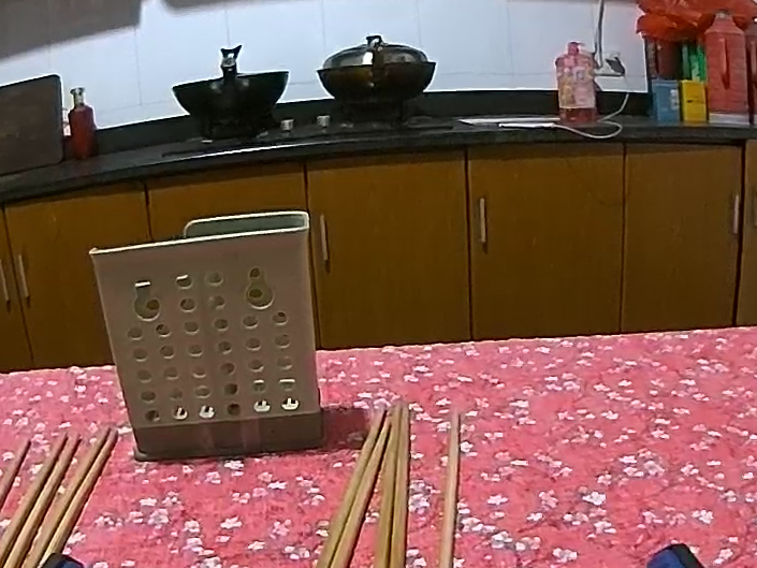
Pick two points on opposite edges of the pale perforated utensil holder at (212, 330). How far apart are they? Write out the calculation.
Actual size ~ 12.7 cm
Opposite edges: (110, 345), (313, 329)
Size in pixels = sqrt((313 - 110)**2 + (345 - 329)**2) = 204 px
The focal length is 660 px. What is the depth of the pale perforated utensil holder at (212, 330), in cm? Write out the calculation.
Distance from the camera = focal length * actual size / size in pixels = 660 * 12.7 / 204 = 41.1 cm
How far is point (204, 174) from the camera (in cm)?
144.5
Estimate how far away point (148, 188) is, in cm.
144.3
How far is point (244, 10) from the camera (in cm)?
180.4
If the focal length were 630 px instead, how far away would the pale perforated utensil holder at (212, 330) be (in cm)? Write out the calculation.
Distance from the camera = focal length * actual size / size in pixels = 630 * 12.7 / 204 = 39.2 cm
